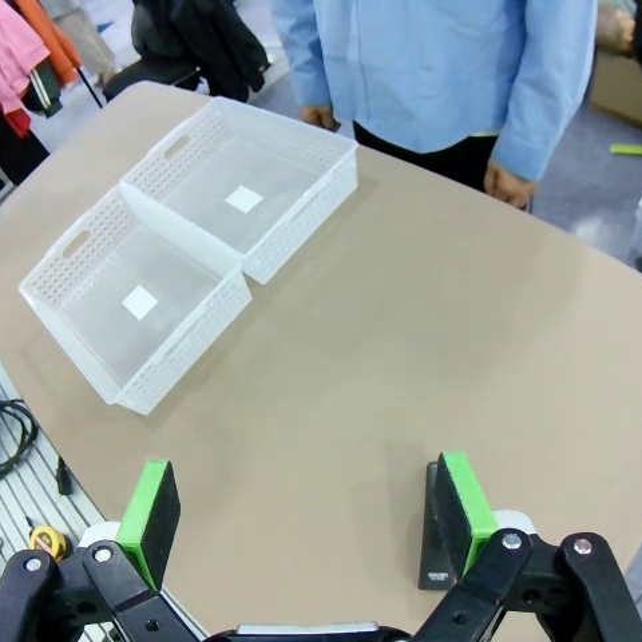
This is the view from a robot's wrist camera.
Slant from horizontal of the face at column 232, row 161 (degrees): 1
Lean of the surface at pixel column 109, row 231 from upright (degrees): 9
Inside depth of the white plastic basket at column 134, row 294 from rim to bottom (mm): 73
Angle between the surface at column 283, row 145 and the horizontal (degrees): 78
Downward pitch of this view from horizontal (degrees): 58
